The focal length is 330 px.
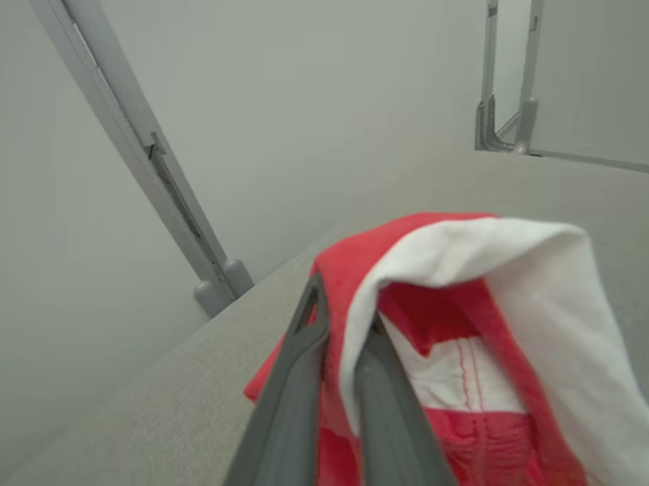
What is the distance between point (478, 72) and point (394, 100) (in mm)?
383

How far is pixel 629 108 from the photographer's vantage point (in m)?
0.733

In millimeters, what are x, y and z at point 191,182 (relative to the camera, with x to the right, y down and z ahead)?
(-213, -97, 548)

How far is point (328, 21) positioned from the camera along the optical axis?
0.591 m

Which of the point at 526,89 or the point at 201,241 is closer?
the point at 201,241

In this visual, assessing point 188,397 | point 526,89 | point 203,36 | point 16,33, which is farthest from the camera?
point 526,89

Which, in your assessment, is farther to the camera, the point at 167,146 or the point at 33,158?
the point at 167,146

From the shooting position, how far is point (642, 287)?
275mm

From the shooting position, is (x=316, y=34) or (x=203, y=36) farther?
(x=316, y=34)

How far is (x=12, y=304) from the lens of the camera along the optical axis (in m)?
0.433

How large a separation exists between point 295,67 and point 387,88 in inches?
9.87

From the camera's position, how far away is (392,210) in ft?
1.570

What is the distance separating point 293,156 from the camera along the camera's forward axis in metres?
0.654

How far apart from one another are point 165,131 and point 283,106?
0.206 m

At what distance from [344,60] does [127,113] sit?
401 mm

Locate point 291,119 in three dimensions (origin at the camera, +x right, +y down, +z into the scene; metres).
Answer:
(-0.060, -0.230, 0.620)

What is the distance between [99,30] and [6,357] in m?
0.437

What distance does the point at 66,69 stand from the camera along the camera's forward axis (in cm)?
39.2

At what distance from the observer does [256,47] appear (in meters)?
0.531

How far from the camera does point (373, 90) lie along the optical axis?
2.362 ft

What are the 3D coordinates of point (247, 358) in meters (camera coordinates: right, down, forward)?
(-0.069, 0.104, 0.309)

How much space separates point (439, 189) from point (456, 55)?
1.892ft

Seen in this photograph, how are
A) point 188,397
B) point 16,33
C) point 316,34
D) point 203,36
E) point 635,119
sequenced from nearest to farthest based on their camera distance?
point 188,397 < point 16,33 < point 203,36 < point 316,34 < point 635,119
